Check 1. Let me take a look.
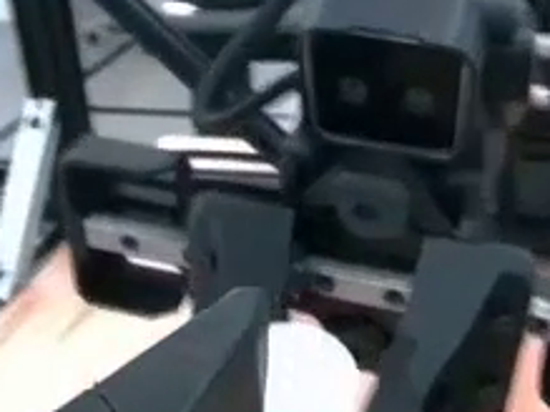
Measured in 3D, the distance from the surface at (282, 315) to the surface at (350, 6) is 8.0 centimeters.
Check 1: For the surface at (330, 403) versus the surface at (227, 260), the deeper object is the surface at (227, 260).
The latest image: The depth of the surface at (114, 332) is 54.8 centimeters.
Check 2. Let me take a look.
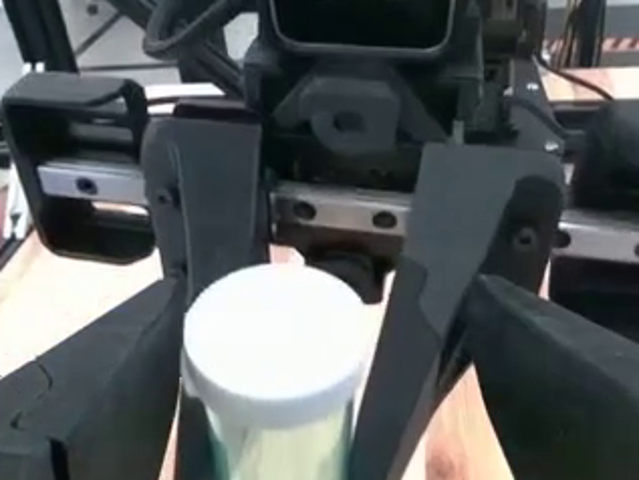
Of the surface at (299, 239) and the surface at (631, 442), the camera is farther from the surface at (299, 239).
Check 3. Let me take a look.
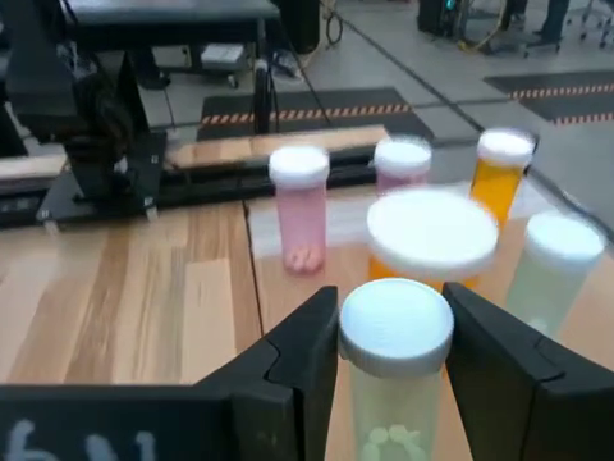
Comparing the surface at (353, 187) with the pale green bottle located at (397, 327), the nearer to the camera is the pale green bottle located at (397, 327).
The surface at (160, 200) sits 51.8 centimeters from the camera.
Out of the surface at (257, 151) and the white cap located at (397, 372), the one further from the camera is the surface at (257, 151).
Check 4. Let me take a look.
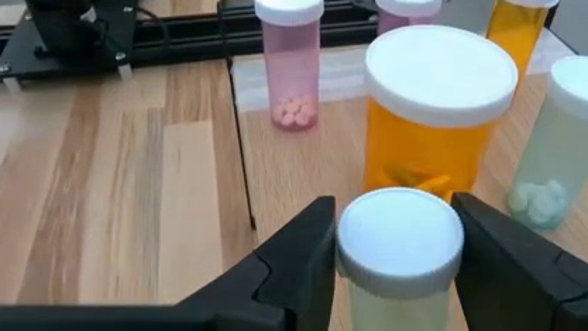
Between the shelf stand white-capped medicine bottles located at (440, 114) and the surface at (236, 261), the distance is 24.6 centimeters.
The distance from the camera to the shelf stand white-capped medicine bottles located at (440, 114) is 11.9 centimeters.
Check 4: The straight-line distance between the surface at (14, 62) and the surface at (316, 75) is 40.6 centimeters.
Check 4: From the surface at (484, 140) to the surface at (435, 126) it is 2.0 centimeters.
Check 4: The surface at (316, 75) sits 19.7 centimeters from the camera.
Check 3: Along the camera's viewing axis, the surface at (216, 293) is 41.3 centimeters out.
